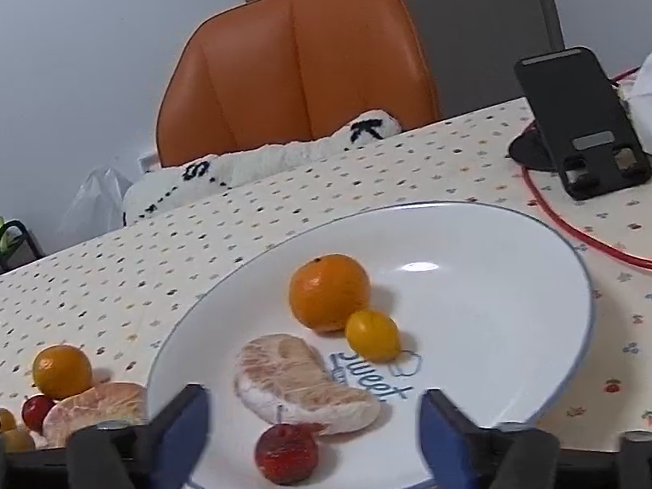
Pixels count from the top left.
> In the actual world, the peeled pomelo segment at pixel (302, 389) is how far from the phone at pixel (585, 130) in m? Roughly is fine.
0.26 meters
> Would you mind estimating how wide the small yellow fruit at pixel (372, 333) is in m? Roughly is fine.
0.03 meters
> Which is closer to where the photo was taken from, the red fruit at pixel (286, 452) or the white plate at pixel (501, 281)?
the red fruit
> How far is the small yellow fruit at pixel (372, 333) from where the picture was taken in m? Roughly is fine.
0.27 meters
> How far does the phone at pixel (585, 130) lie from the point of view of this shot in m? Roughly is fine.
0.36 meters
